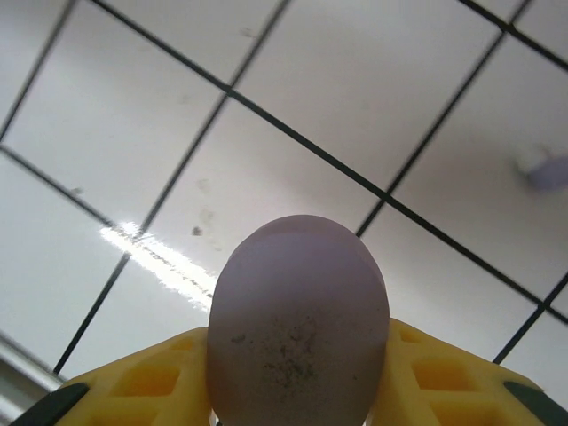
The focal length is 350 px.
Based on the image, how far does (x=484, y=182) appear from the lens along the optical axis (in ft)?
0.581

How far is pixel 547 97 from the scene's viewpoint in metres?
0.170

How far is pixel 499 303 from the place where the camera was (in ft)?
0.598

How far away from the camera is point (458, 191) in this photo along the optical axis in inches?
7.04

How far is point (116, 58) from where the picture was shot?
0.190 metres

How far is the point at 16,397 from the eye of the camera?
21.6 cm

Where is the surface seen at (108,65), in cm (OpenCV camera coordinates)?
(-9.6, -8.3, 19.1)

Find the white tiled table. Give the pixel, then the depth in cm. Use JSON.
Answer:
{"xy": [337, 80], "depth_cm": 17.9}

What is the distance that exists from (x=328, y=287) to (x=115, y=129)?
170mm

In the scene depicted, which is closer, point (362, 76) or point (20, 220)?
point (362, 76)

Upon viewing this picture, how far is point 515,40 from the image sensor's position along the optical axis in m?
0.169

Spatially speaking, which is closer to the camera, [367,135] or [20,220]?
[367,135]

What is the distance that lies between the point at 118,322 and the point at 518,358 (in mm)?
224

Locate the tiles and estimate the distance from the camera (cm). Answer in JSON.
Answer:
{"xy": [134, 116], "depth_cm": 19.2}

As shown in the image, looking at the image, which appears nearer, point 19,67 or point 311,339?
point 311,339

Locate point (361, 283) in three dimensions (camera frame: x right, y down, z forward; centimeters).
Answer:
(1.7, 1.4, 7.6)

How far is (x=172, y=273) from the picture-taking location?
0.652 ft

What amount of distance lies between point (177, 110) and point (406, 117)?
0.121 m

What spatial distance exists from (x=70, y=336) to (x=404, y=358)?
21.2cm

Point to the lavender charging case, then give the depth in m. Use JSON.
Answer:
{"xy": [297, 311], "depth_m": 0.075}
